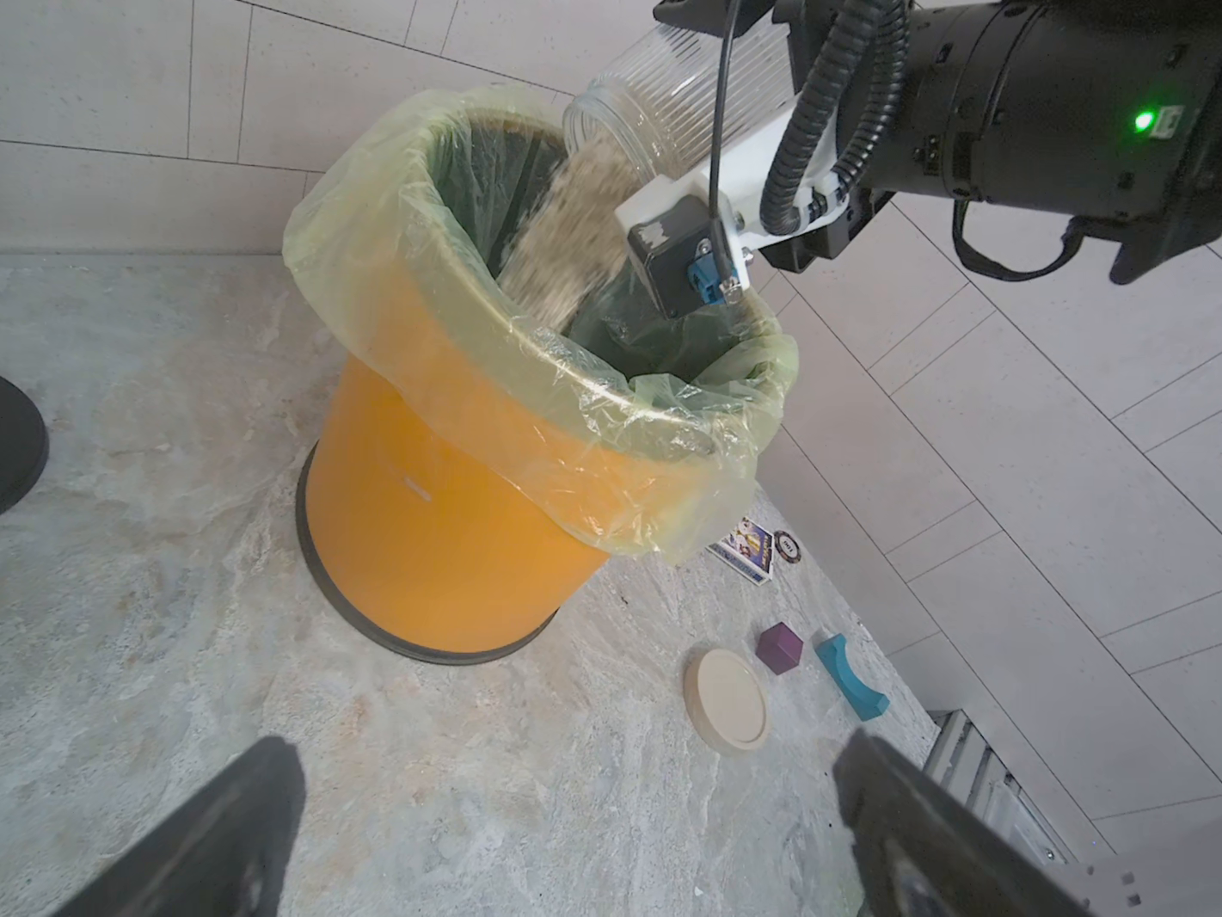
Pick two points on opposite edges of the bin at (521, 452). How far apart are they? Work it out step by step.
Physical size ≈ 25.0 cm
Edges: (289, 222), (657, 552)
Size in the image = √((657 − 289)² + (552 − 222)²) = 494 px
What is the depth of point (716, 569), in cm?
59.5
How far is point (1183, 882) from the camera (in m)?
0.31
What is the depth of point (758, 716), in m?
0.50
